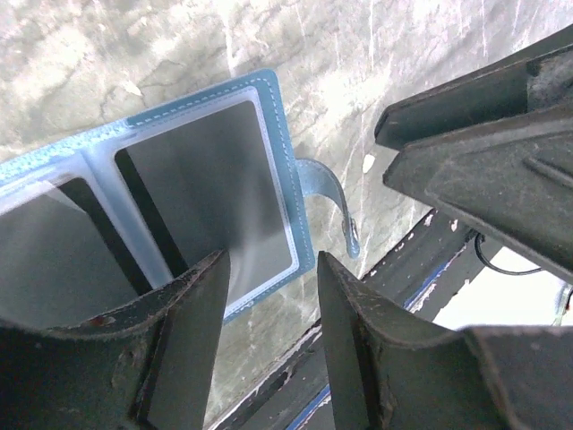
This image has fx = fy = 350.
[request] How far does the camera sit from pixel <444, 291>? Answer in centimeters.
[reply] 30.3 centimeters.
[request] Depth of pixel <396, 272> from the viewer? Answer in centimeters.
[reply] That's 25.2 centimeters.
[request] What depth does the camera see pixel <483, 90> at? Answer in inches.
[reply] Looks like 4.6 inches.
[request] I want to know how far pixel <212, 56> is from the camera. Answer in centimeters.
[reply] About 12.6 centimeters.
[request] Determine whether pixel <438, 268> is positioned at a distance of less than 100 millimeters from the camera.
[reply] No.
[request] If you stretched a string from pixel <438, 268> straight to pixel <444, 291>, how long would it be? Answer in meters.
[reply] It comes to 0.032 meters.
